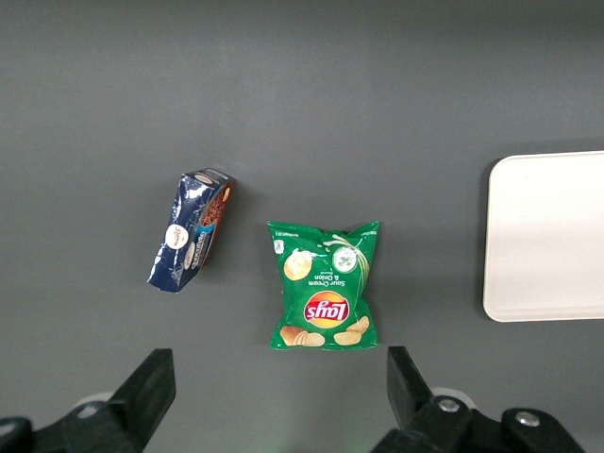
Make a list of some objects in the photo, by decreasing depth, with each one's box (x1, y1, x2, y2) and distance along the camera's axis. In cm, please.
white tray: [483, 151, 604, 322], 56.6 cm
green chip bag: [268, 222, 379, 350], 51.8 cm
dark blue snack box: [147, 168, 235, 293], 45.1 cm

